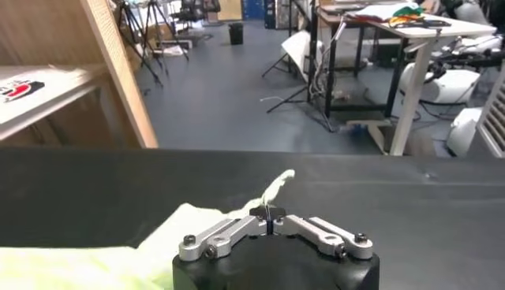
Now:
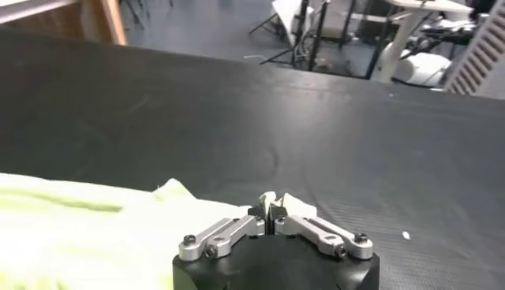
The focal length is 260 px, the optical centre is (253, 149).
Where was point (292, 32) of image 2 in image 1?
[304, 71]
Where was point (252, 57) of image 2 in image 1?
[269, 99]
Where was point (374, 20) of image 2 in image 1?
[387, 42]
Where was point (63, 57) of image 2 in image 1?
[65, 178]
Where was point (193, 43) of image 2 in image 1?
[210, 94]
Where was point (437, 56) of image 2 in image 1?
[465, 71]
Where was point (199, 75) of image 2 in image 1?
[201, 182]
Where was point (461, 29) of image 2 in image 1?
[488, 51]
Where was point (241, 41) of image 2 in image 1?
[255, 85]
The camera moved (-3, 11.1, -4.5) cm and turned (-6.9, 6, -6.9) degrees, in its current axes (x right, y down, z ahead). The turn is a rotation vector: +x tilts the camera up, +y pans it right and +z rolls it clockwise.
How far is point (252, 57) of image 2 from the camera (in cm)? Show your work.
Match in image 1: (269, 99)
Lens distortion: small
Corrected for the turn = (269, 99) rotated by (6.9, -6, 6.9) degrees = (250, 67)
Disparity in y = 67 − 57 = 10 px
Pixels from centre = 67 − 149 = -82 px
Depth = (focal length × move down − pixels from centre × move ahead) / disparity = (260 × 11.1 − (-82) × (-4.5)) / 10 = (2886 − 369) / 10 = 2517 / 10 = 251.7 cm
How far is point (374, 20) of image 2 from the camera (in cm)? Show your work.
Match in image 1: (387, 42)
Lens distortion: small
Corrected for the turn = (387, 42) rotated by (6.9, -6, 6.9) degrees = (374, 26)
Disparity in y = 26 − 20 = 6 px, too small to triangulate
Depth ≈ 328.2 cm
